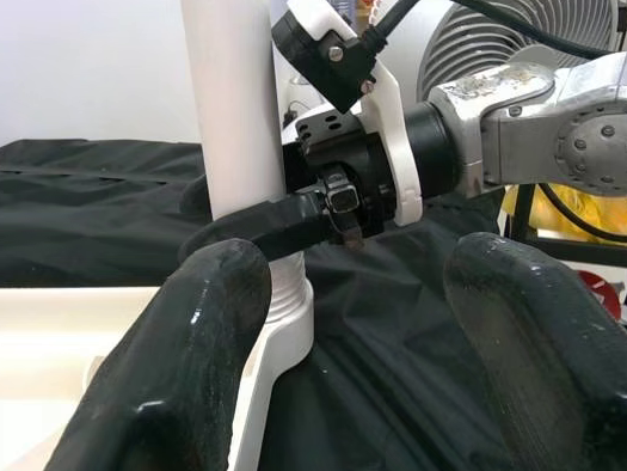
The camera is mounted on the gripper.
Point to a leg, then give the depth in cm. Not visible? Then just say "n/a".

x=232, y=75, 22.0 centimeters

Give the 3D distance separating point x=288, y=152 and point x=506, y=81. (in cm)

11.6 centimeters

